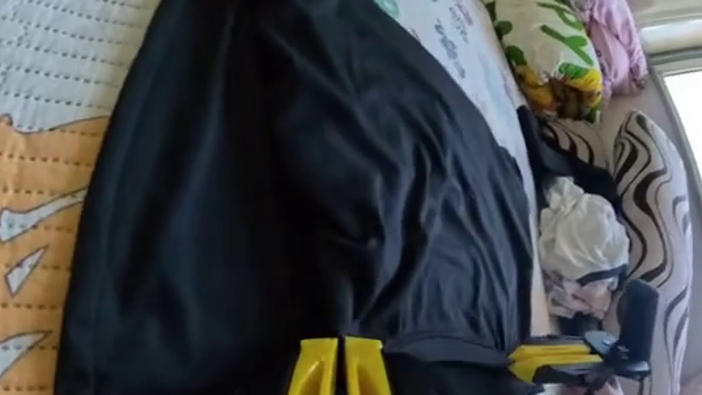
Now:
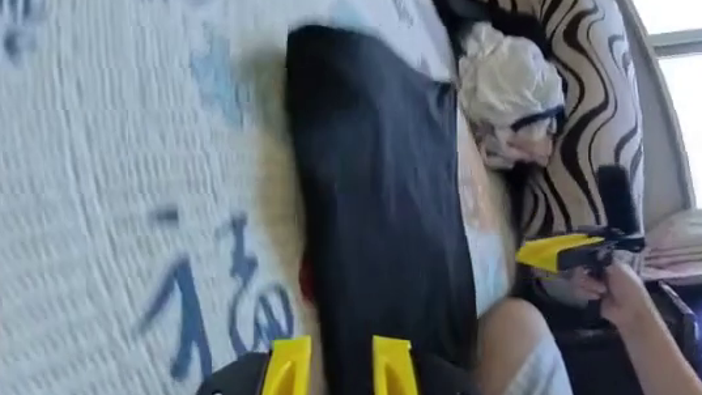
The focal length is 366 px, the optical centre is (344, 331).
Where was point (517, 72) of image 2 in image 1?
[592, 231]
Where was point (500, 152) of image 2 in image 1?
[564, 302]
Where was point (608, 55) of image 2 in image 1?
[671, 217]
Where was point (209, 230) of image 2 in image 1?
hidden
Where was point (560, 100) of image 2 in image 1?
[625, 259]
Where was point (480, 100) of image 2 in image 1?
[556, 252]
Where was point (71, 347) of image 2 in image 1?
out of view
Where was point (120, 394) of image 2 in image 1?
out of view
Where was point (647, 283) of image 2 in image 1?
out of view
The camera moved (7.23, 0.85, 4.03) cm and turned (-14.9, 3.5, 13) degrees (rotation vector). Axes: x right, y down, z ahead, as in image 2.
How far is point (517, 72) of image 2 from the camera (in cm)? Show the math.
In image 1: (592, 231)
Lens distortion: too large to triangulate
Depth ≈ 52.7 cm
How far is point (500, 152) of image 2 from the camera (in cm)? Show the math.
In image 1: (564, 302)
Lens distortion: too large to triangulate
Depth ≈ 60.6 cm
